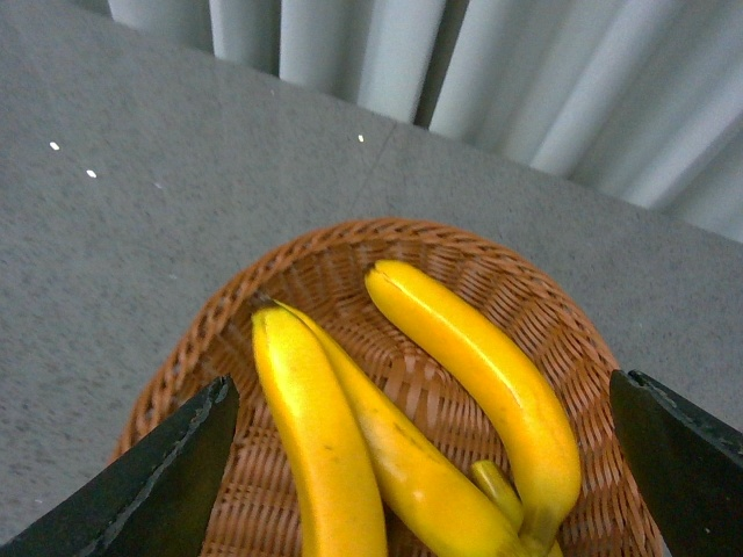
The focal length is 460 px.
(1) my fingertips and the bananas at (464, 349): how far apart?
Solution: 8 in
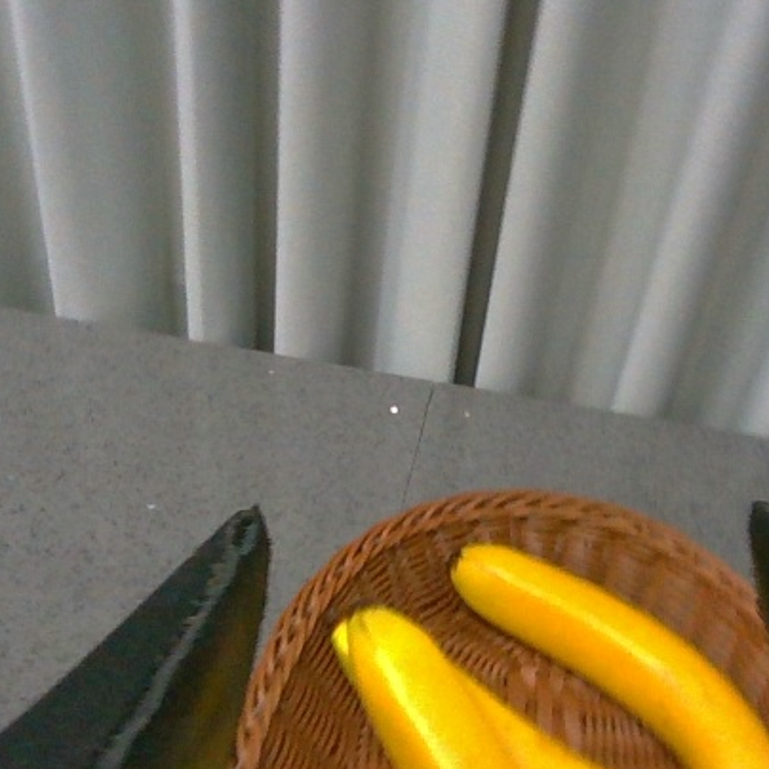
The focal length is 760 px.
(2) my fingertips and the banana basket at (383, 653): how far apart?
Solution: 9 in
